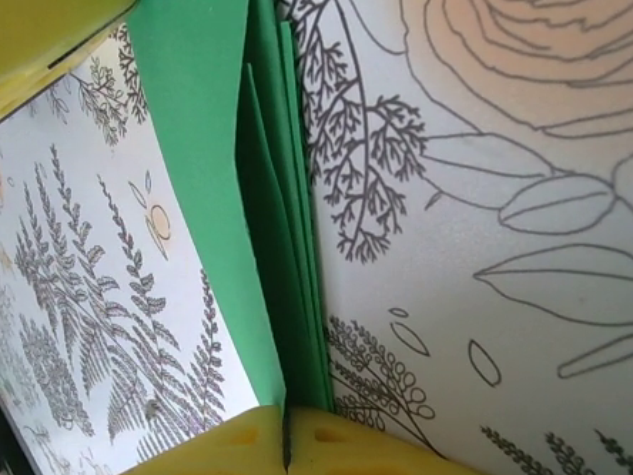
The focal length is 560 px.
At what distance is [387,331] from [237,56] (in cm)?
4.3

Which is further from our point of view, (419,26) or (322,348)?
(322,348)

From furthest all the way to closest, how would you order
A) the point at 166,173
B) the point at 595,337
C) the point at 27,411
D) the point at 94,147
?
1. the point at 27,411
2. the point at 94,147
3. the point at 166,173
4. the point at 595,337

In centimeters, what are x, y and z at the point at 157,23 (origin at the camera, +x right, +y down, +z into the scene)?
(-2.6, -3.5, 8.9)

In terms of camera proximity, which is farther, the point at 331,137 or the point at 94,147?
the point at 94,147

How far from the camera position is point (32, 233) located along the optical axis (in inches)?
7.32

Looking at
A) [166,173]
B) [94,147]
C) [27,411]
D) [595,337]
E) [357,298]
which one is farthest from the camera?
[27,411]

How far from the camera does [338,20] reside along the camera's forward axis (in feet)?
0.214

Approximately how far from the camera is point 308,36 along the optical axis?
2.74 inches

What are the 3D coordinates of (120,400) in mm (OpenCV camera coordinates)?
(-59, 49, 165)

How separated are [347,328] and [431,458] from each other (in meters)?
0.020

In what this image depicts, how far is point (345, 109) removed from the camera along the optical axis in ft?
0.225

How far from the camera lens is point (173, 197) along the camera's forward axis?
0.349ft

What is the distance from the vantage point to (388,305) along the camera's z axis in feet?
0.241

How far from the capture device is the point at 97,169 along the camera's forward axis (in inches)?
5.09

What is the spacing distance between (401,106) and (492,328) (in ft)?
0.087

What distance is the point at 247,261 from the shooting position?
90mm

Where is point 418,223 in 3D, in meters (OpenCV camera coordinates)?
(0.012, -0.002, 0.066)

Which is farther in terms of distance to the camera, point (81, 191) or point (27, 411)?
point (27, 411)

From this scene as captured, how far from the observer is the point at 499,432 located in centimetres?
6.6

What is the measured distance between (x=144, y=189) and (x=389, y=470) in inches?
2.88

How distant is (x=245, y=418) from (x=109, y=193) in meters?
0.069

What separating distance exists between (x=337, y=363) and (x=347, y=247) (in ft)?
0.064
